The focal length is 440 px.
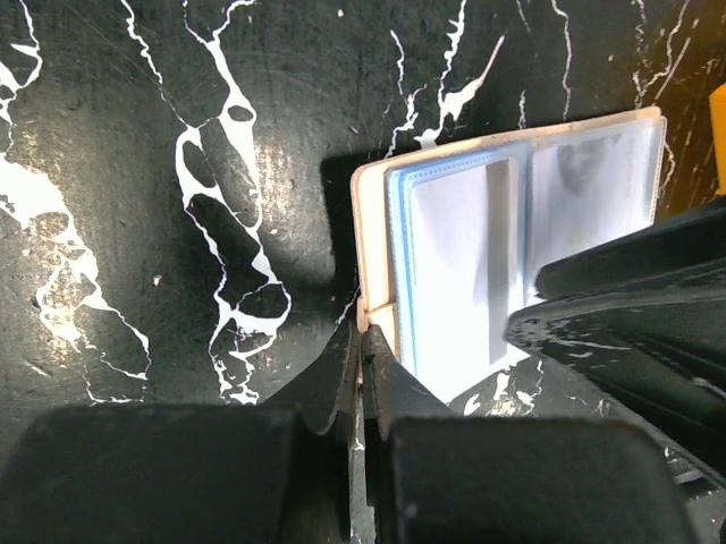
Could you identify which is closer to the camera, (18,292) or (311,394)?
(311,394)

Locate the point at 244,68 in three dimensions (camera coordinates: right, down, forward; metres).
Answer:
(-0.035, -0.061, 0.129)

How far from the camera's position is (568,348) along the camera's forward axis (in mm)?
144

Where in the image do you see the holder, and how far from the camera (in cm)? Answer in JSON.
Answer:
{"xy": [380, 181], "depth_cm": 13.6}

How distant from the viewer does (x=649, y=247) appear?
0.498ft

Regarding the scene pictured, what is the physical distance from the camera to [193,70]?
12.4cm

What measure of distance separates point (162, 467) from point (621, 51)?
0.720 ft

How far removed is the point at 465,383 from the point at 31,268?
0.15 m

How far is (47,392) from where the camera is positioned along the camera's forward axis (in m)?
0.13

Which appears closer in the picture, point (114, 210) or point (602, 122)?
point (114, 210)

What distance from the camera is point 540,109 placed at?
174 millimetres

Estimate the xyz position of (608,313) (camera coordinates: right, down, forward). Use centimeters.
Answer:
(7.2, 1.1, 13.0)

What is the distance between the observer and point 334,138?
0.477ft

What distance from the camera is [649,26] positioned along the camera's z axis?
0.598ft

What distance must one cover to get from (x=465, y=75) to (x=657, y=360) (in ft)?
0.37

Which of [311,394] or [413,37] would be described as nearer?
[311,394]

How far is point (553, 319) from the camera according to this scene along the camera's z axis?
0.14 m

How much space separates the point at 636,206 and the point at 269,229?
16.8 centimetres
